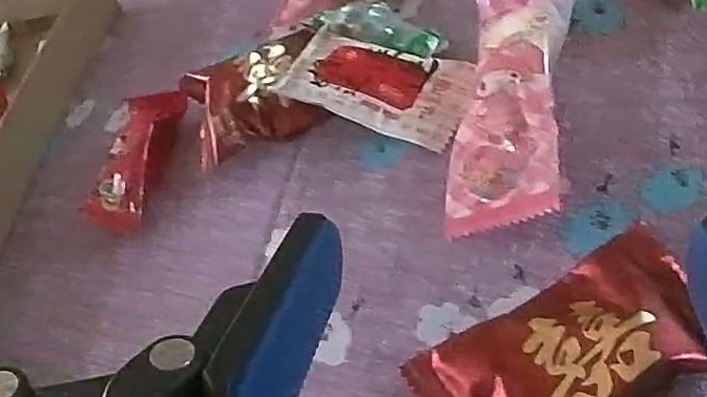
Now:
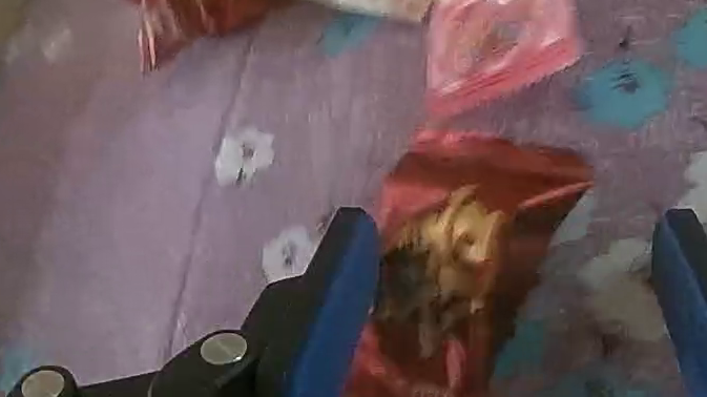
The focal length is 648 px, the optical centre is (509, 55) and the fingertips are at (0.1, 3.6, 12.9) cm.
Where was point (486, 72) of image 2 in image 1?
[491, 206]
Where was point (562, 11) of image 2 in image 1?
[554, 163]
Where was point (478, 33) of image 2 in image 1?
[487, 172]
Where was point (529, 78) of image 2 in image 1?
[523, 215]
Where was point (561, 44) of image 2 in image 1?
[549, 193]
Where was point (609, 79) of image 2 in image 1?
[588, 216]
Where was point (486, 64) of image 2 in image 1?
[491, 199]
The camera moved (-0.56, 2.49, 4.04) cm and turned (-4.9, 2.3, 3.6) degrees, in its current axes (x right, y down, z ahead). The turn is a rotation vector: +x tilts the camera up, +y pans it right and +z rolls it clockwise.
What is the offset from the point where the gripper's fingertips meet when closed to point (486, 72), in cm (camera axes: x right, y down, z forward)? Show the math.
In image 1: (491, 206)
Lens distortion: small
Without the rotation = (491, 206) rotated by (4.9, -2.3, -3.6) degrees = (473, 150)
Parallax in y = 150 − 72 = 78 px
Pixels from centre = 150 − 55 = 95 px
Depth = (focal length × move down − pixels from centre × move ahead) ÷ parallax = (648 × 2.49 − 95 × 4.04) ÷ 78 = (1613.52 − 383.8) ÷ 78 = 1229.72 ÷ 78 = 15.8 cm
Right of the camera = (x − centre x) × depth ÷ focal length = (486 − 509) × 15.8 ÷ 648 = -0.6 cm
Down from the camera = (y − centre y) × depth ÷ focal length = (72 − 55) × 15.8 ÷ 648 = 0.4 cm
Offset = (right, down, depth) − fingertips = (-0.6, 0.4, 15.8) − (0.1, 3.6, 12.9) = (-0.7, -3.2, 2.9) cm
Between the fingers? no
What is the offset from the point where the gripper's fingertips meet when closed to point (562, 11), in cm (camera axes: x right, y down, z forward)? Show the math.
In image 1: (554, 163)
Lens distortion: small
Without the rotation = (554, 163) rotated by (4.9, -2.3, -3.6) degrees = (532, 104)
Parallax in y = 104 − 11 = 93 px
Pixels from centre = 104 − 55 = 49 px
Depth = (focal length × move down − pixels from centre × move ahead) ÷ parallax = (648 × 2.49 − 49 × 4.04) ÷ 93 = (1613.52 − 197.96) ÷ 93 = 1415.56 ÷ 93 = 15.2 cm
Right of the camera = (x − centre x) × depth ÷ focal length = (562 − 509) × 15.2 ÷ 648 = 1.2 cm
Down from the camera = (y − centre y) × depth ÷ focal length = (11 − 55) × 15.2 ÷ 648 = -1.0 cm
Offset = (right, down, depth) − fingertips = (1.2, -1.0, 15.2) − (0.1, 3.6, 12.9) = (1.1, -4.6, 2.3) cm
Between the fingers? no
